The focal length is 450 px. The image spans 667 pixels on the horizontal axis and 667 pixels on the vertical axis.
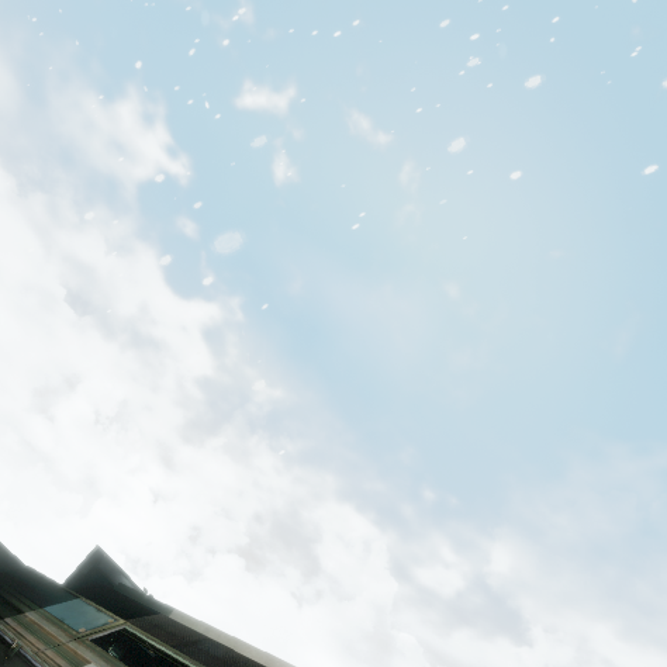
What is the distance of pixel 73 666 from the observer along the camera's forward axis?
5.16m

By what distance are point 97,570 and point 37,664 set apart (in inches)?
202

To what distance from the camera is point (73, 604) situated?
685 cm

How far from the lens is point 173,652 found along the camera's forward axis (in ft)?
18.6

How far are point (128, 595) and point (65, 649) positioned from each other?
4310 millimetres

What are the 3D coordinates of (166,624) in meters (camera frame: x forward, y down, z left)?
(7.93, 5.44, 3.11)

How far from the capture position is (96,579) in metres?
9.41

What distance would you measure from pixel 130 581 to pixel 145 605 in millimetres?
1655

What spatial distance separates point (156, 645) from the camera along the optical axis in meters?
5.84

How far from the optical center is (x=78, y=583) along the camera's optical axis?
9107 mm

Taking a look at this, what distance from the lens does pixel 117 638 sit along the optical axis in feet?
30.3

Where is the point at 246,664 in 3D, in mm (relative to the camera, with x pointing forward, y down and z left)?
(6821, 5274, 1389)

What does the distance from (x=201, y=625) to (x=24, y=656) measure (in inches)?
146

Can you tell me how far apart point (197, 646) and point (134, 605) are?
2256 mm

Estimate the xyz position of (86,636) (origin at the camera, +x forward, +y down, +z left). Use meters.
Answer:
(5.88, 4.27, 3.45)

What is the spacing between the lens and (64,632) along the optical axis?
5.94 meters

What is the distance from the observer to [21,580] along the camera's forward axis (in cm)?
764
